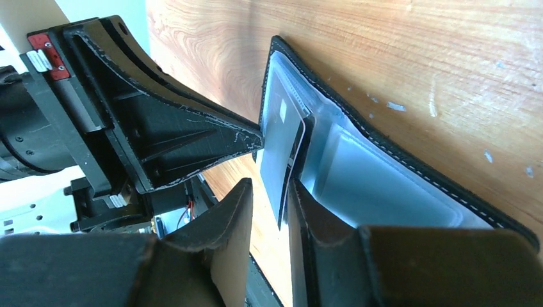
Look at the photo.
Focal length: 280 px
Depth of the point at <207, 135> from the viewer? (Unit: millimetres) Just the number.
180
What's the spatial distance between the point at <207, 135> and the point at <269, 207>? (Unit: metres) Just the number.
0.091
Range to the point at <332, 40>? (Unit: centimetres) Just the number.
13.8
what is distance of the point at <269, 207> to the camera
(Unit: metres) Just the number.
0.236
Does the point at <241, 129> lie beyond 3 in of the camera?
Yes
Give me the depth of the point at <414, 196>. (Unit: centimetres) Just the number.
10.6
